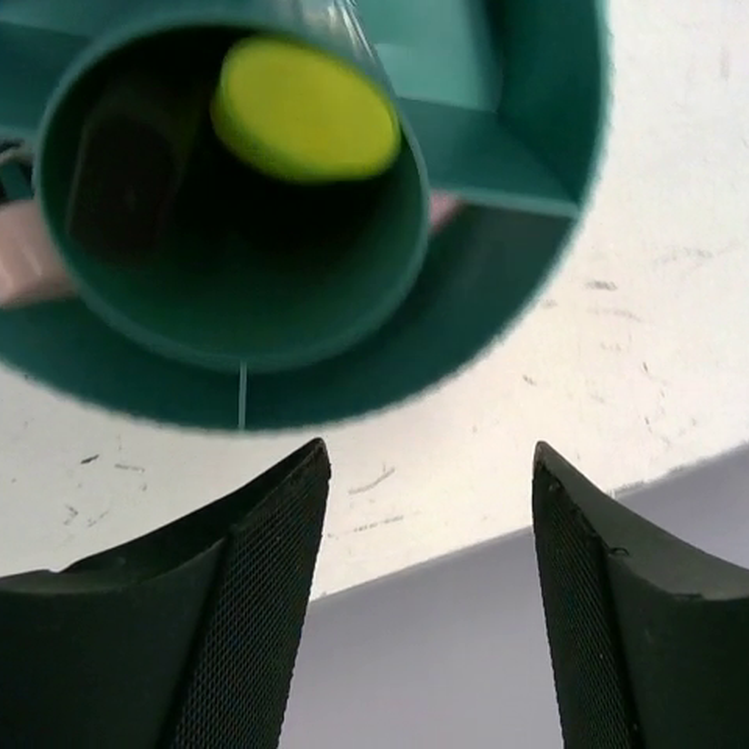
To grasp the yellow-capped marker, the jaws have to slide left.
